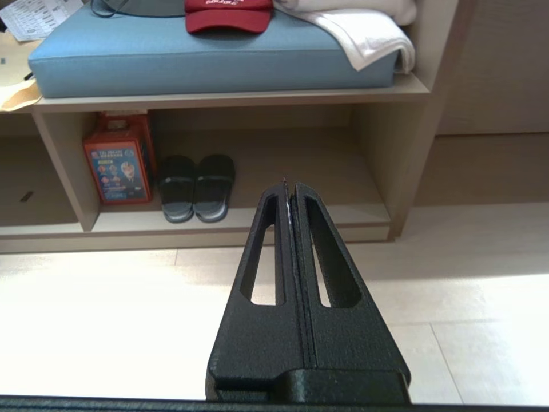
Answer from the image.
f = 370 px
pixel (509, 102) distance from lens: 1.4m
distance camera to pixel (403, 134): 0.9m
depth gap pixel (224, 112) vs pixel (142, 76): 0.6m
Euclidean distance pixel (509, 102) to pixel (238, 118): 1.0m
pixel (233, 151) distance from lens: 1.2m
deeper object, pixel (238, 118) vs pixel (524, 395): pixel (238, 118)
